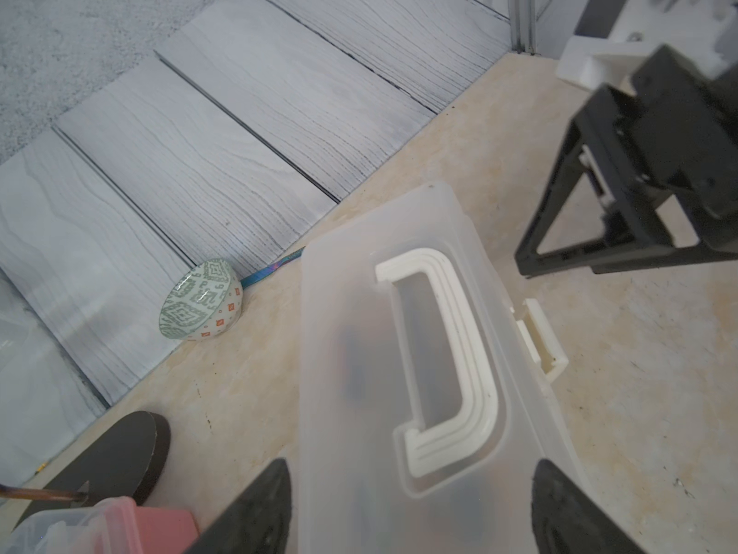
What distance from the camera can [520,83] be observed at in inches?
17.99

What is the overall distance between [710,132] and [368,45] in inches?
18.17

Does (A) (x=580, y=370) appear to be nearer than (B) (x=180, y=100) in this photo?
Yes

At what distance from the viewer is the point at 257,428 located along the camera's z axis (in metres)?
0.34

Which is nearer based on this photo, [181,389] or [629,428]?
[629,428]

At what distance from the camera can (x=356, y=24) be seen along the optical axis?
1.461ft

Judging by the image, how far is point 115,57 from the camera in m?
0.39

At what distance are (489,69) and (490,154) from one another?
200 mm

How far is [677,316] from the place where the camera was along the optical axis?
22.5cm

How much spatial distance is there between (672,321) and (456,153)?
0.31 metres

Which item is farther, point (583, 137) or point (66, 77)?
point (66, 77)

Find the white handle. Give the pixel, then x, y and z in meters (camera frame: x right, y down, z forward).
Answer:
(468,355), at (0.050, 0.037, 0.149)

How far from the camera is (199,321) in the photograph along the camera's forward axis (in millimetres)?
414

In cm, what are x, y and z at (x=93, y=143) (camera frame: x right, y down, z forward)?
(-32.1, -14.6, 40.7)

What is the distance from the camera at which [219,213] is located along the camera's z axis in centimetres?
47.1

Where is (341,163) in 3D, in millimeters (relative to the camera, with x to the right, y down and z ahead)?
(-40, -168, 507)

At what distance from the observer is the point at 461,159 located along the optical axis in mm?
426

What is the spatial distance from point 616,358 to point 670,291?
75 millimetres
